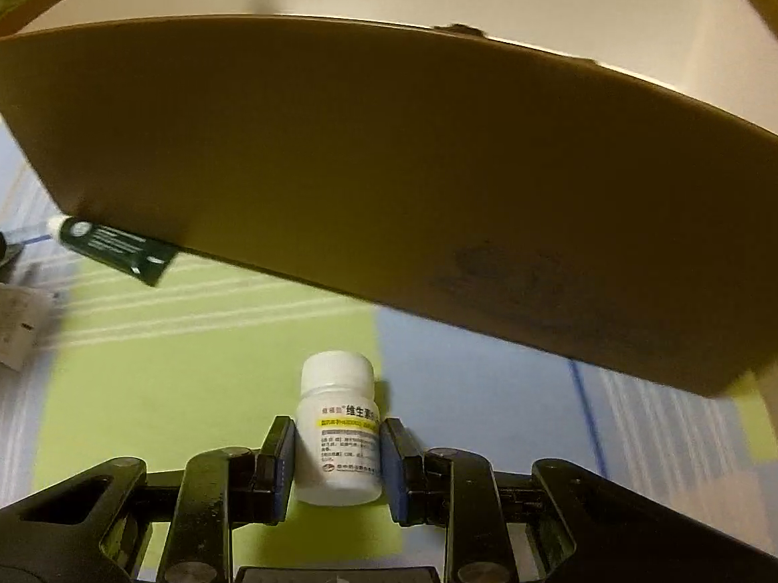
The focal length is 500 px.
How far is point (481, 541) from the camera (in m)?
0.065
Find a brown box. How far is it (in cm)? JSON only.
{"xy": [213, 87], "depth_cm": 13.2}
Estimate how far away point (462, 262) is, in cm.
15.8
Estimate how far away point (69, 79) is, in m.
0.148
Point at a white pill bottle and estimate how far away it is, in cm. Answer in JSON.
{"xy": [336, 471], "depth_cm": 12.2}
